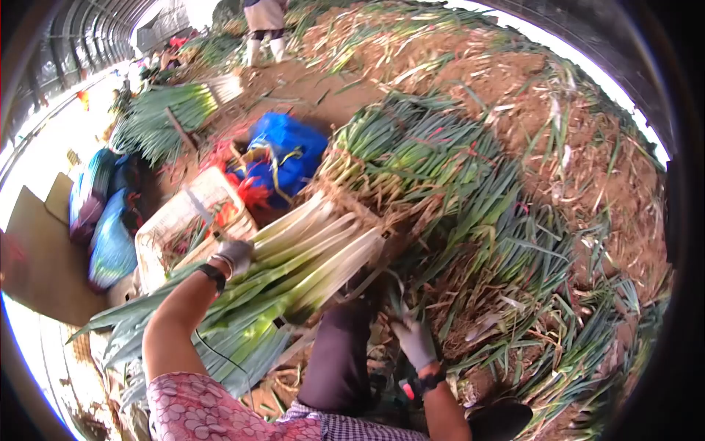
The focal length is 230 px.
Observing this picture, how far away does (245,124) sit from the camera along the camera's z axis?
57.57 inches

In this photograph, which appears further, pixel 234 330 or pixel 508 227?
pixel 508 227

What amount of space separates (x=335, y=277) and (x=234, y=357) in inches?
12.08

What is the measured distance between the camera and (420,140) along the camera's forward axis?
101.4cm

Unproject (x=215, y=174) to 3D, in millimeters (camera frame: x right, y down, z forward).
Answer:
(-525, -162, 855)

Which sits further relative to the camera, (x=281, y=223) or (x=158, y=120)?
(x=158, y=120)

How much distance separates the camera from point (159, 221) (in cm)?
75.4

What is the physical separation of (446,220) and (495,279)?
1.112 feet

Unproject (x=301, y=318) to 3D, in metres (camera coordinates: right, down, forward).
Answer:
(-0.098, 0.287, 0.553)

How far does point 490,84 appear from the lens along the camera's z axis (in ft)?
3.292

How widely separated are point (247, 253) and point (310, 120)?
3.705ft

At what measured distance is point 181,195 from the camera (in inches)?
30.84

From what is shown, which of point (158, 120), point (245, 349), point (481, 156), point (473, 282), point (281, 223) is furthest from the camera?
point (158, 120)

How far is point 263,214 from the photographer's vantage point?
3.238ft

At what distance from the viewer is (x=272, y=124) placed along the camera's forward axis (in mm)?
1162

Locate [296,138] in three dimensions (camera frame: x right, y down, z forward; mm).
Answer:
(-215, -382, 1117)

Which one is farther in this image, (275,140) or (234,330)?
(275,140)

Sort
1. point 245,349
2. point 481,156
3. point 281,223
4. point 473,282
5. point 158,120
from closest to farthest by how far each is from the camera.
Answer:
point 245,349, point 281,223, point 473,282, point 481,156, point 158,120

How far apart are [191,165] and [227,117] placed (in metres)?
0.486

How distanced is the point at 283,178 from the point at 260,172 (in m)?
0.132

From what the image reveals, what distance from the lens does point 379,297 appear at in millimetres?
767

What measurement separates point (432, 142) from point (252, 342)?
3.453 ft

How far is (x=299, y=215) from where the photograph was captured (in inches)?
24.48
